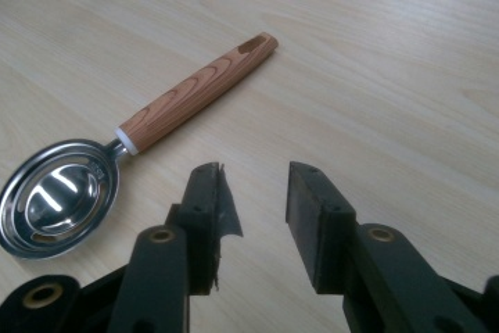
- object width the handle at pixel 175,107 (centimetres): 1.9
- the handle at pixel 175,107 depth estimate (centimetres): 18.1
